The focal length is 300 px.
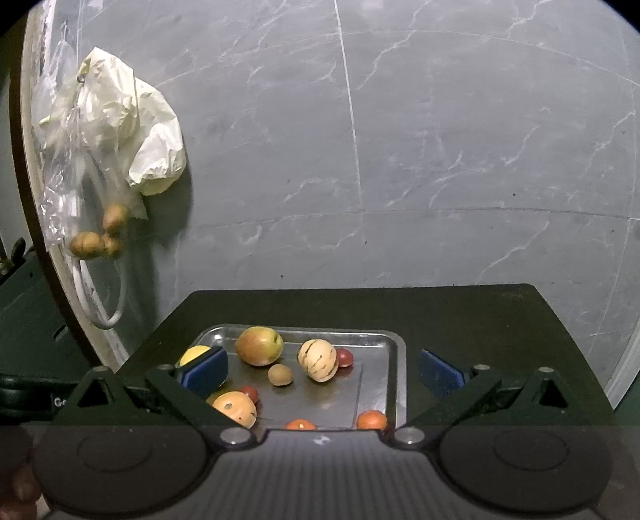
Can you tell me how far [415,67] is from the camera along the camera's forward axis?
34.9cm

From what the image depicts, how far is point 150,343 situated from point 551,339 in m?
0.650

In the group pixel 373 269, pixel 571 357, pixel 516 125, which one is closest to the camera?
pixel 571 357

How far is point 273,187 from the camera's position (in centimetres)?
48.1

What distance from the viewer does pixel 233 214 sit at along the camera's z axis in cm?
52.0

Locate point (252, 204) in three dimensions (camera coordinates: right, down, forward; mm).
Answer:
(-133, -131, 504)

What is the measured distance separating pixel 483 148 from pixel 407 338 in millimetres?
315

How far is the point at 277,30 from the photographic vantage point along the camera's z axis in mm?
341

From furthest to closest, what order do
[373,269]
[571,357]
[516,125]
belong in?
[373,269], [516,125], [571,357]

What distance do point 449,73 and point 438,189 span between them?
0.192 meters

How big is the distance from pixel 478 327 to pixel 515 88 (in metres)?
0.381

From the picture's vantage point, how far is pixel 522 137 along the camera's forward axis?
36.6cm

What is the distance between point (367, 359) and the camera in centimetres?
38.1

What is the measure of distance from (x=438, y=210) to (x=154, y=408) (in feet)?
1.579

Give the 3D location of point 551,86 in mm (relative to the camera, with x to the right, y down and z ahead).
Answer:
(367, -314, 308)

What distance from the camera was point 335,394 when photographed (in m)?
0.329

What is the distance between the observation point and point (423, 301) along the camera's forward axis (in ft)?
1.468

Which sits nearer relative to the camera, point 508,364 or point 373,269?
point 508,364

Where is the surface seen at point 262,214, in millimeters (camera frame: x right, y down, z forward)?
(-115, -114, 513)

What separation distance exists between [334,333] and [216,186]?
32.7 centimetres

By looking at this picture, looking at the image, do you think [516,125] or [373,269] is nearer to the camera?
[516,125]

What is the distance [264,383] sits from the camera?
1.125ft

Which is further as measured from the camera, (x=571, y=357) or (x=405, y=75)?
(x=405, y=75)
